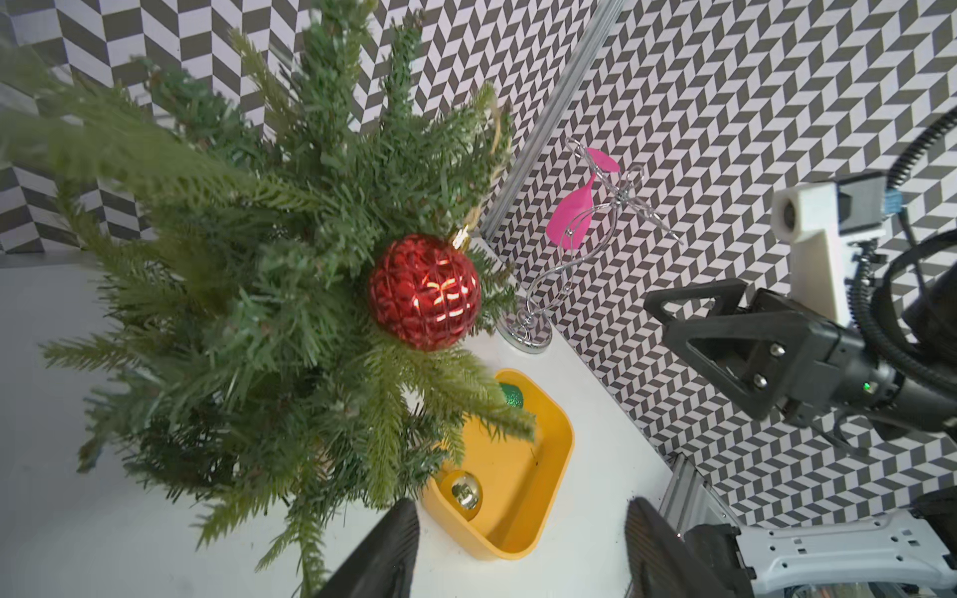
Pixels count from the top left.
Right or left: which way to slide the gripper toward the red patterned ornament?
left

Along the gripper's forward direction, how far do the fingertips have left to the red patterned ornament (cm)? Leave out the unit.
7.7

Using the camera on my hand, how far up or down is the red patterned ornament from where I point (cm)? Leave out the unit. Positive means up.
3.4

